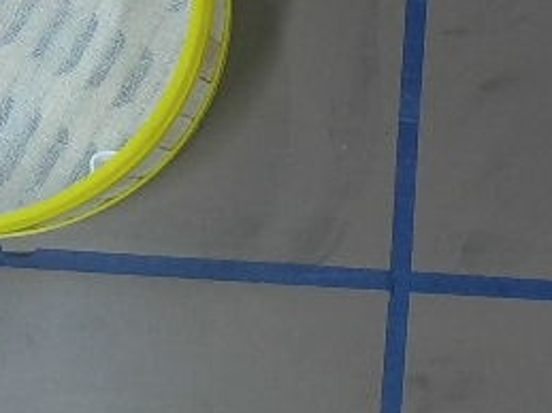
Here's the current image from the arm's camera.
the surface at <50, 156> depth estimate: 17.7 in
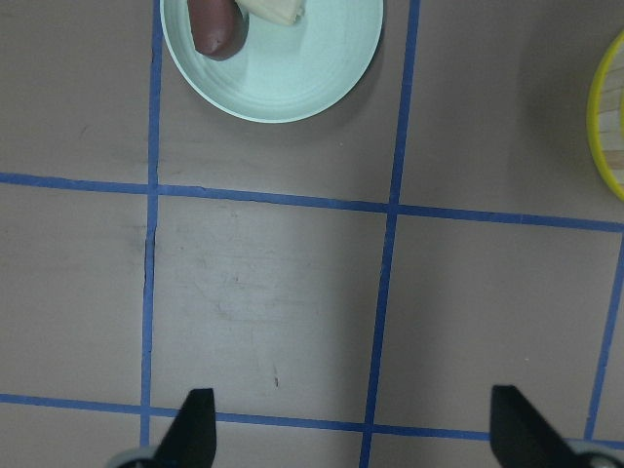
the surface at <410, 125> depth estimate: 17.4 in
